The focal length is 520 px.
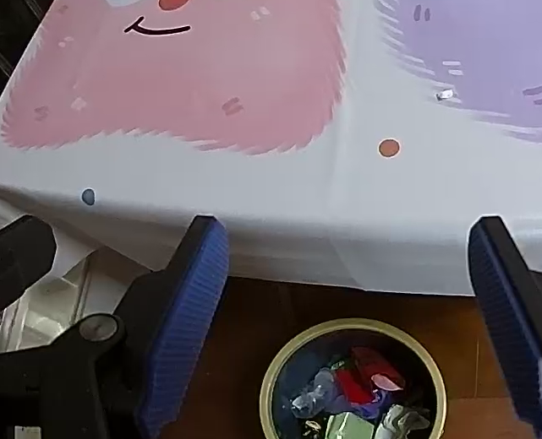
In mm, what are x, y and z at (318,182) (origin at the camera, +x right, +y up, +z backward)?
(30, 24, -332)

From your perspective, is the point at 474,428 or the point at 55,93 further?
the point at 474,428

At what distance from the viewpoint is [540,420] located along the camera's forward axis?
0.074m

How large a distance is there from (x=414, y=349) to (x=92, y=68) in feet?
1.733

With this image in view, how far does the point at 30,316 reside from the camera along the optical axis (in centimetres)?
76.9

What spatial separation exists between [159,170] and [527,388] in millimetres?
325

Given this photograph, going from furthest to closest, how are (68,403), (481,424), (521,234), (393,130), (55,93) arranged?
(481,424), (55,93), (393,130), (521,234), (68,403)

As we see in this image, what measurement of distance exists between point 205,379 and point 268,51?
781 mm

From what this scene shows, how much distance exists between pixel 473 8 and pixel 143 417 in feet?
1.229

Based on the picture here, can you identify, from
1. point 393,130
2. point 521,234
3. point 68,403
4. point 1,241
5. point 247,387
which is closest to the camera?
point 68,403

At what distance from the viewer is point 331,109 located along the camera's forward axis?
1.152 ft

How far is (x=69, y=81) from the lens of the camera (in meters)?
0.449

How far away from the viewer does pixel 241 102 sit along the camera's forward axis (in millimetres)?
377

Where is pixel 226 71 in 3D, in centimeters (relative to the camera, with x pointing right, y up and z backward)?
(-3.6, 11.5, -39.6)

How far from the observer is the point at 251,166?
0.352 meters

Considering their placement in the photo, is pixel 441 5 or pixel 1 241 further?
pixel 441 5

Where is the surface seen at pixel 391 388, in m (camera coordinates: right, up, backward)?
(0.173, -0.268, -0.760)

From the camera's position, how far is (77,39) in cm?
47.4

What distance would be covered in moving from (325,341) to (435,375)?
176mm

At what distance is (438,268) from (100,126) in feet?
0.932

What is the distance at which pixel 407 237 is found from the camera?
0.311 m

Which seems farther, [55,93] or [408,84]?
[55,93]

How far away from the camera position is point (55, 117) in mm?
433
